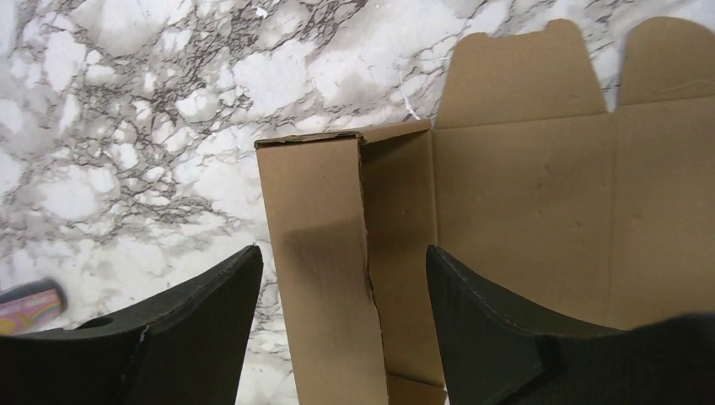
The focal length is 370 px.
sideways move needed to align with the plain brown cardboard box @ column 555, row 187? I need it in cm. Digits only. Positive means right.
11.3
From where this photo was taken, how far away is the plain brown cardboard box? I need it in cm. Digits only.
19.8
